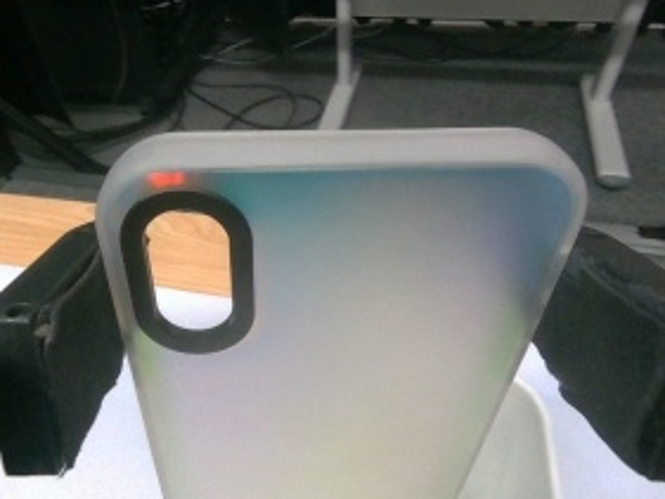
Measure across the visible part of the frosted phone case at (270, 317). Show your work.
True span ≈ 6.6 cm
Edges: (120, 319), (541, 314)
Span in pixels = √((541 − 120)² + (319 − 314)²) = 421 px
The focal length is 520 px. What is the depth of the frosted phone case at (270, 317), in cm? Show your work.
Distance = focal length × true span ÷ span in pixels = 520 × 6.6 ÷ 421 = 8.2 cm
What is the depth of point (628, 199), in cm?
123.9
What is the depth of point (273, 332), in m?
0.080
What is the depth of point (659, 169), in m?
1.300
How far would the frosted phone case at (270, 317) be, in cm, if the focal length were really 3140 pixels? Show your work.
Distance = focal length × true span ÷ span in pixels = 3140 × 6.6 ÷ 421 = 49.2 cm
